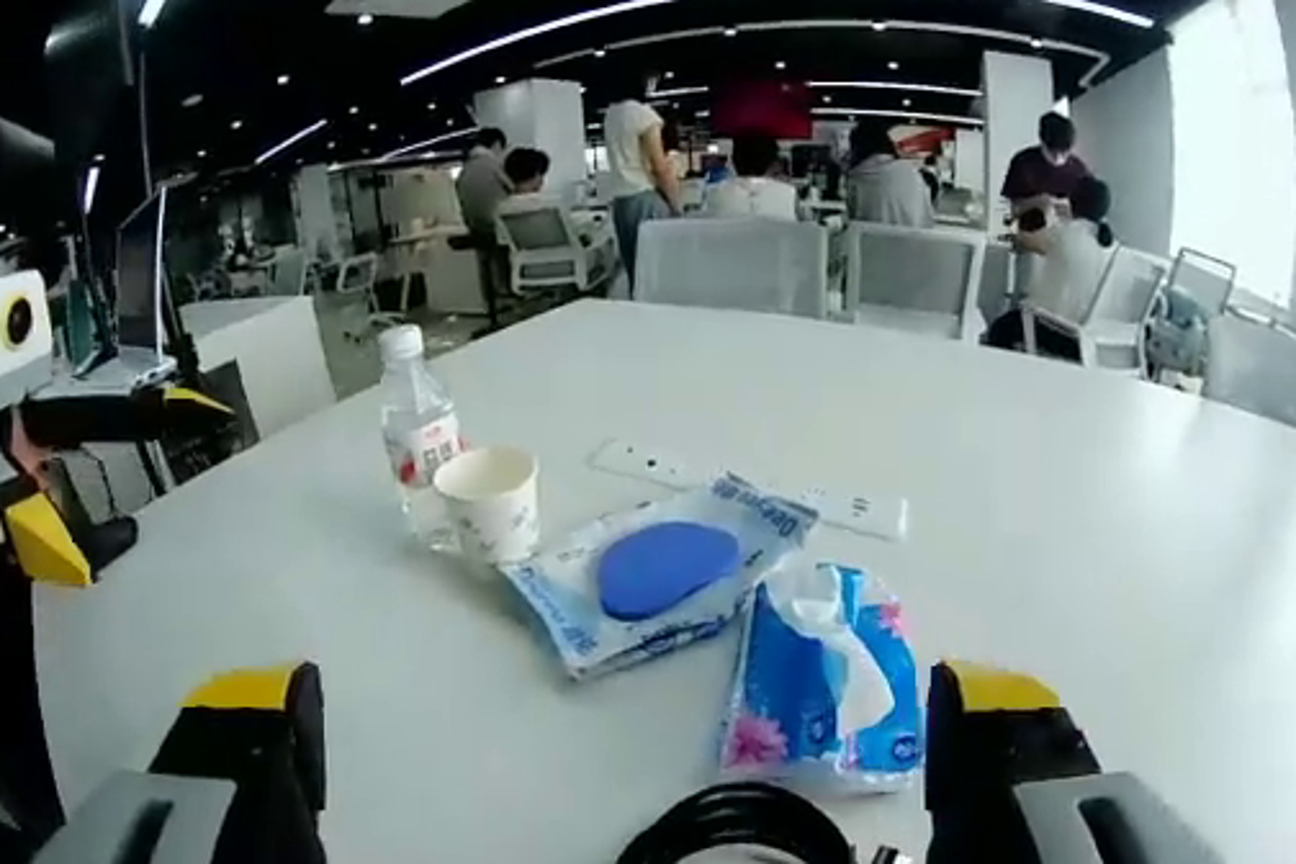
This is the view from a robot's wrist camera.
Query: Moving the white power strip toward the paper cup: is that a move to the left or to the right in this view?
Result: left
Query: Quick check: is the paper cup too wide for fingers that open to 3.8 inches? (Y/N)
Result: N
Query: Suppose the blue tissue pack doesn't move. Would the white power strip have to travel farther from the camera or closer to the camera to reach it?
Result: closer
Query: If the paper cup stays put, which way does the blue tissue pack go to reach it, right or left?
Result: left
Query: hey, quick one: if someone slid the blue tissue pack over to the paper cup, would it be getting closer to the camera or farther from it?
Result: farther
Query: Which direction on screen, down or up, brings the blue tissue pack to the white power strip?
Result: up
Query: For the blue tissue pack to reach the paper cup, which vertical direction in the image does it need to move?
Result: up
